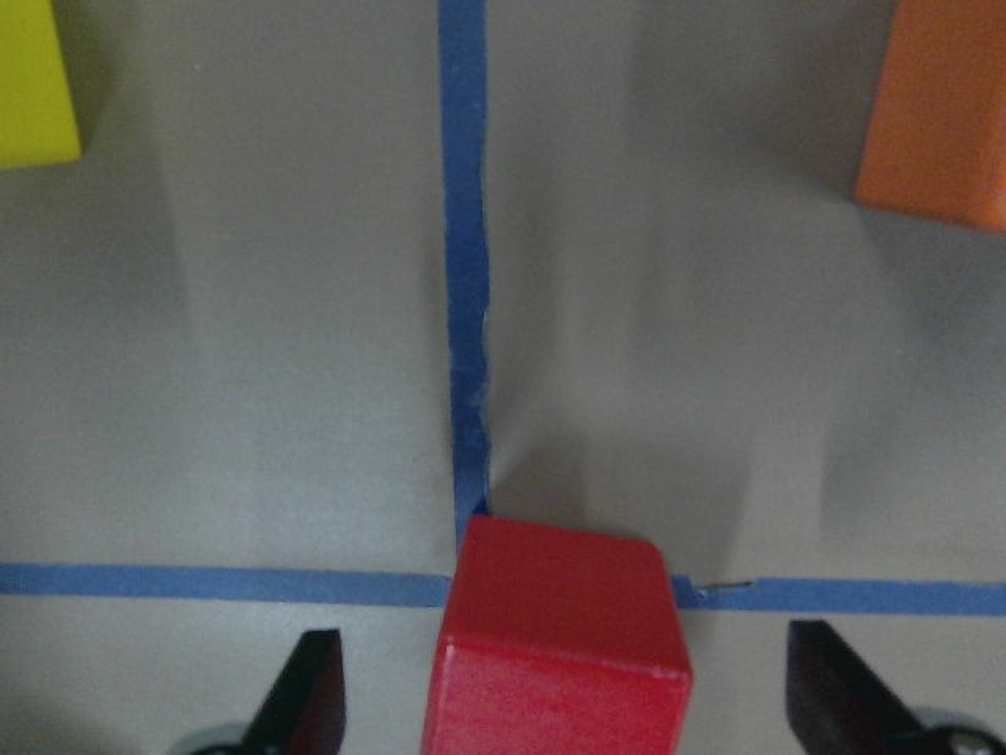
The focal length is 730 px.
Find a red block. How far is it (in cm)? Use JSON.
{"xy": [563, 656], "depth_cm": 13.9}
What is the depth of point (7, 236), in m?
0.171
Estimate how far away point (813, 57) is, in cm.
14.9
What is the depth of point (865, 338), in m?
0.166
